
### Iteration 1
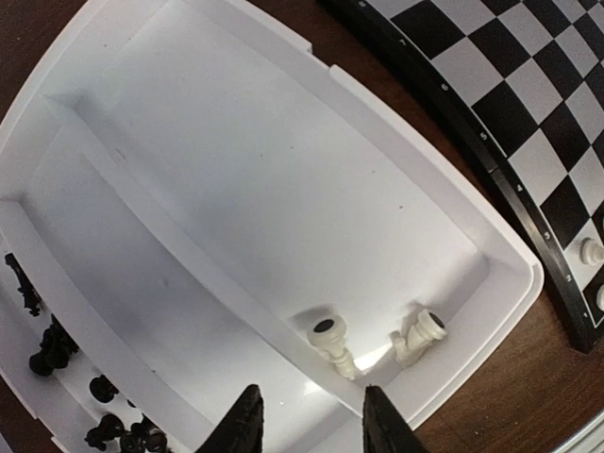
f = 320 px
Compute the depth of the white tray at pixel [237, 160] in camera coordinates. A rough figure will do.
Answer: Roughly 0.16 m from the viewpoint.

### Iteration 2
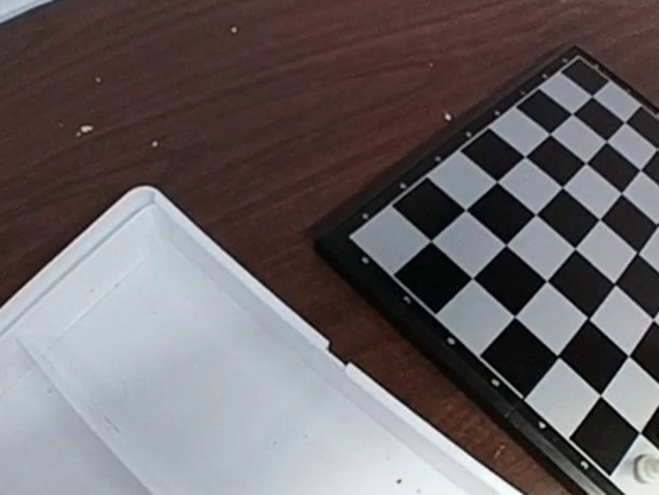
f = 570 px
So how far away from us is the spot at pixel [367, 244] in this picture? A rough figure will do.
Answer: It's 0.31 m away.
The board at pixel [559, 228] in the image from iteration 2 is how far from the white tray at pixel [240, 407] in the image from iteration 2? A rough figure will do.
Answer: Estimated: 0.21 m.
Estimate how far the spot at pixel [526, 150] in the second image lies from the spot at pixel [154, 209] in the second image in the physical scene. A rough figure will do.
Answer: I get 0.23 m.
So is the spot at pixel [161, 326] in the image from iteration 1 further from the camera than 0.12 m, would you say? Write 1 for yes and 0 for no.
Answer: 1
